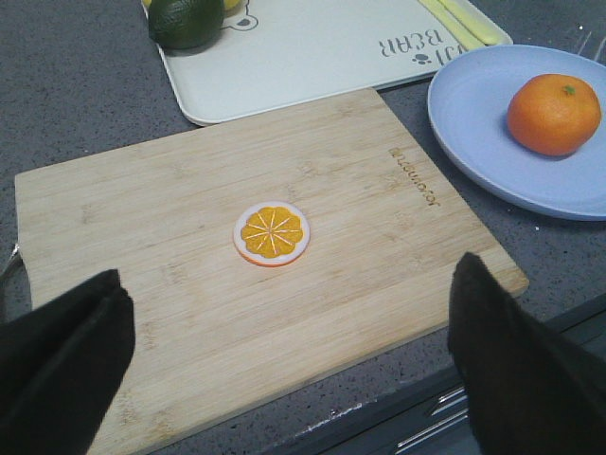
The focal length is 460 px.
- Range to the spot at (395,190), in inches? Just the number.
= 15.1
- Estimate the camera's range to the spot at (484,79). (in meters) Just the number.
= 0.481
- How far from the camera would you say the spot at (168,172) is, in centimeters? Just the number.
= 38.4
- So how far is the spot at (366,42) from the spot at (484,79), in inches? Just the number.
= 5.4
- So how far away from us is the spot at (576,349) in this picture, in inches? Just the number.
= 2.9
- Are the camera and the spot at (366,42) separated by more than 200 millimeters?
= yes
